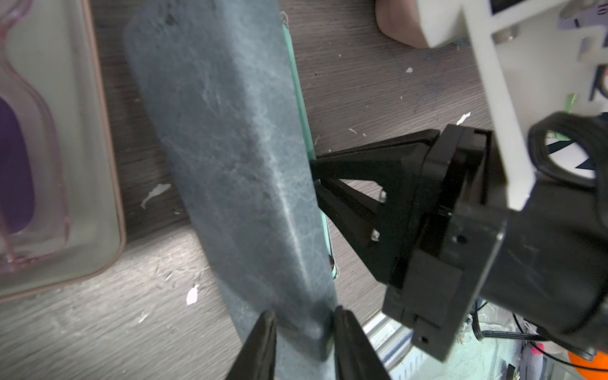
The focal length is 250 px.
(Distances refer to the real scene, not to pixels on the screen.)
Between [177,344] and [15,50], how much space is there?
0.147 m

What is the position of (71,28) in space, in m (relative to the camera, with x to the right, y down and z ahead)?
(-0.091, -0.060, 0.095)

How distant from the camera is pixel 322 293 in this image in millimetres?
89

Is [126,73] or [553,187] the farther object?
[126,73]

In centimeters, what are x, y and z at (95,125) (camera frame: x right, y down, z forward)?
(-8.9, -2.6, 10.4)

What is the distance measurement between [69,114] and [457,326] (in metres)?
0.163

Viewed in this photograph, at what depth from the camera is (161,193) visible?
0.124 m

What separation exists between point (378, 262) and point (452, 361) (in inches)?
15.38

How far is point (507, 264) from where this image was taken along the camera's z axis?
8.7 centimetres

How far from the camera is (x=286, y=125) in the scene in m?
0.072

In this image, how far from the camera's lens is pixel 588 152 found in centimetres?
6.9

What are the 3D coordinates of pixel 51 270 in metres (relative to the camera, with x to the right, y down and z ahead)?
(-0.106, 0.032, 0.102)

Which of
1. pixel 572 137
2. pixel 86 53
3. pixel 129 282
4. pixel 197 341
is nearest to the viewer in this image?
pixel 572 137

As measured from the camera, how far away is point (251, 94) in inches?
2.55

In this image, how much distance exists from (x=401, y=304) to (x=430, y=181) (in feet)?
0.149

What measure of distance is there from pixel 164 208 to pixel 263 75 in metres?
0.094

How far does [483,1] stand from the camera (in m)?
0.076

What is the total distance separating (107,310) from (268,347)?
96mm

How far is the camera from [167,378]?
5.66 inches

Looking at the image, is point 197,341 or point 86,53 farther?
point 197,341

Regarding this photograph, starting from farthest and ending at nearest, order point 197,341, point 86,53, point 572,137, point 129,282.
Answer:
point 197,341
point 129,282
point 86,53
point 572,137

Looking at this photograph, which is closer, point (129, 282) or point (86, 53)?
point (86, 53)

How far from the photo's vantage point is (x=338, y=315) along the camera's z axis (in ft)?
0.295
